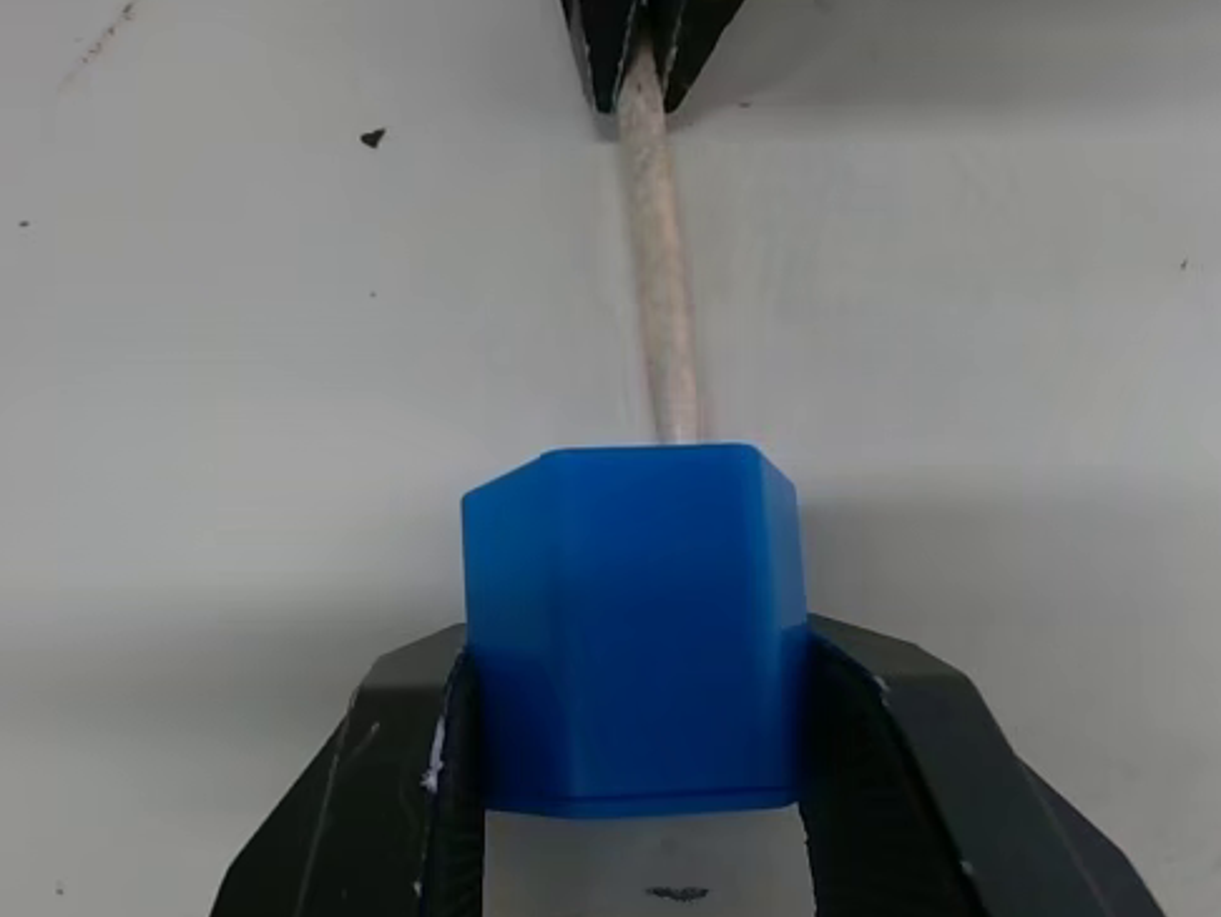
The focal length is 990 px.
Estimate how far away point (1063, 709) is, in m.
0.10
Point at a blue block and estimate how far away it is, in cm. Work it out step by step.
Position in the image: (636, 609)
Edge pixels: (627, 447), (647, 813)
Size in pixels = sqrt((647 - 627)^2 + (813 - 447)^2) = 367 px
True size ≈ 3.0 cm
Distance = focal length * true size / size in pixels = 990 * 3.0 / 367 = 8.1 cm
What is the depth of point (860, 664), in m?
0.08
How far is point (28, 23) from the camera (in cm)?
11.1
